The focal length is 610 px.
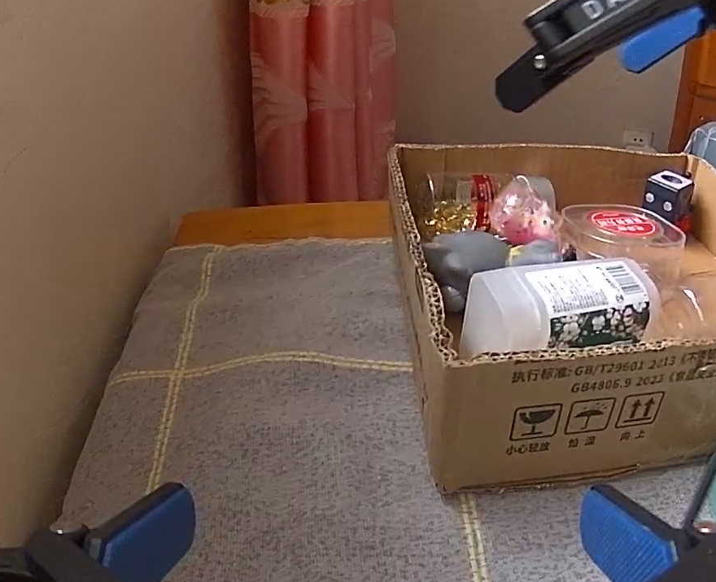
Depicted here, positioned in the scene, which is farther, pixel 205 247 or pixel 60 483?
pixel 205 247

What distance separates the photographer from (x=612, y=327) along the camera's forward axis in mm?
251

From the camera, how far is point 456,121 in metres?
1.420

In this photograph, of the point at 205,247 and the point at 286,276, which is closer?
the point at 286,276

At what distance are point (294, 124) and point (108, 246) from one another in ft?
1.356

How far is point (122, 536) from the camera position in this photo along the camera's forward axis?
0.338 ft

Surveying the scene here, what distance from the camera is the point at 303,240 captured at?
0.445 metres

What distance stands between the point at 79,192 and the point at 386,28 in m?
0.865

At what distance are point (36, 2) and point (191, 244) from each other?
0.787ft

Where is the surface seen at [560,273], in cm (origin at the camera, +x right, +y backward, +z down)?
(8.9, -26.0, -0.9)

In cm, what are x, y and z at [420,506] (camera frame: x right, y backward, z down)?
(2.7, -25.1, 9.3)

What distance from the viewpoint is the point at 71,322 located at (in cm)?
30.8

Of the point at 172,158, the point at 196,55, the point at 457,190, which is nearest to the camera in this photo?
the point at 457,190

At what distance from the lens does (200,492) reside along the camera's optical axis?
25.8 centimetres

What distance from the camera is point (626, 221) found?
353mm

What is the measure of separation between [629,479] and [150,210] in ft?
1.227

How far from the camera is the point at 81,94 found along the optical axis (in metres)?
0.320

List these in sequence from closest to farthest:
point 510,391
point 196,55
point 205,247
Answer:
1. point 510,391
2. point 205,247
3. point 196,55

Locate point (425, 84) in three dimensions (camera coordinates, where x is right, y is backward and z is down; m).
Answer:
(0.155, -1.372, -0.490)

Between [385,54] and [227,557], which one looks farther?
[385,54]

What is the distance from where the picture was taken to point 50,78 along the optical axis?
0.280 meters

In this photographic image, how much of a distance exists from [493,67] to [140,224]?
3.744 ft

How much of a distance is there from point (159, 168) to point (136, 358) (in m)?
0.190
